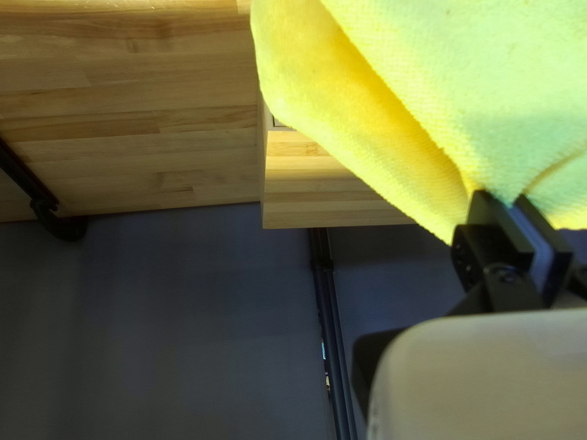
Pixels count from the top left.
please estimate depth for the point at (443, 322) That's 7.5 centimeters.
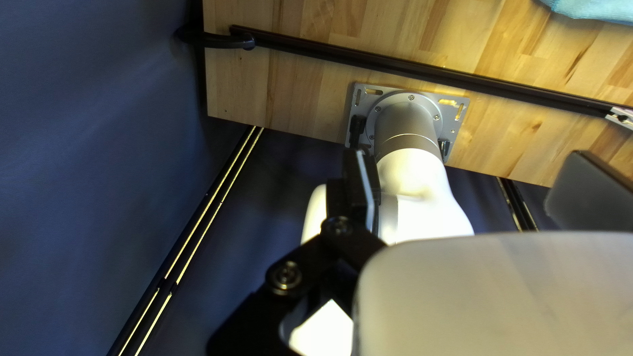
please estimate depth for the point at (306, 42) That's 52.9 centimeters.
